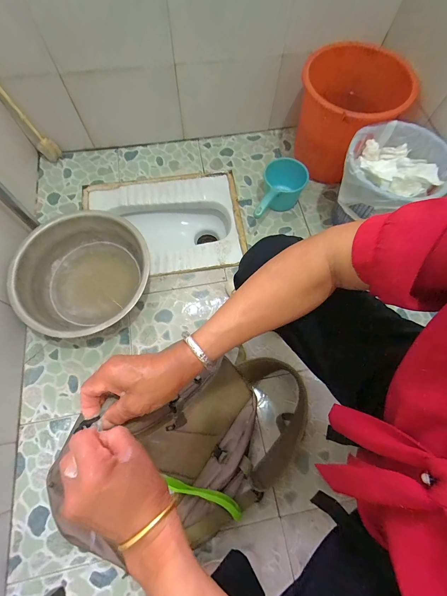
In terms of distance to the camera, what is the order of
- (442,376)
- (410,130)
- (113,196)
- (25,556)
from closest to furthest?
1. (442,376)
2. (25,556)
3. (410,130)
4. (113,196)

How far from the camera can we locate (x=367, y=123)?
71.4cm

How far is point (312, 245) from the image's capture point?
0.967 feet

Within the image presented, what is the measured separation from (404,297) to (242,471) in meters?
0.560

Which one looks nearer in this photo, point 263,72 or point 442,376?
point 442,376

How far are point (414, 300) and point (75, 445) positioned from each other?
32.3 centimetres

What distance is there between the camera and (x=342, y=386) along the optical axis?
0.435m

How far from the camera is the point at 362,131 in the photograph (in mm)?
722

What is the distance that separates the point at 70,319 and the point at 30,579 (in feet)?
1.830

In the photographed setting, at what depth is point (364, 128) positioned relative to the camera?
71.4 cm

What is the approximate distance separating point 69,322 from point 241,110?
3.275 ft

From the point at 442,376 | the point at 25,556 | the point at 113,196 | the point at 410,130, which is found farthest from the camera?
the point at 113,196

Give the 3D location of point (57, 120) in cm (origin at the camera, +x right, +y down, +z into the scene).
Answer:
(-54.5, -58.4, 90.9)

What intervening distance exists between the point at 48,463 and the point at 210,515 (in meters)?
0.398

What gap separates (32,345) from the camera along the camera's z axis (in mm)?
751

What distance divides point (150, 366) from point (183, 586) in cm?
17.5

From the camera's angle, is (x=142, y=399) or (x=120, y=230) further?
(x=120, y=230)

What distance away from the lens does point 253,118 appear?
1.124 meters

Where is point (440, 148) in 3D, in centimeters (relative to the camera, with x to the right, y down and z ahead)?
(54.8, -37.8, 70.0)

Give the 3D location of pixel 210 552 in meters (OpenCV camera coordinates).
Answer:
(-0.028, 0.547, 0.595)

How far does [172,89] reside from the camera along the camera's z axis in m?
0.923

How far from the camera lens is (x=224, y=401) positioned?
2.230ft
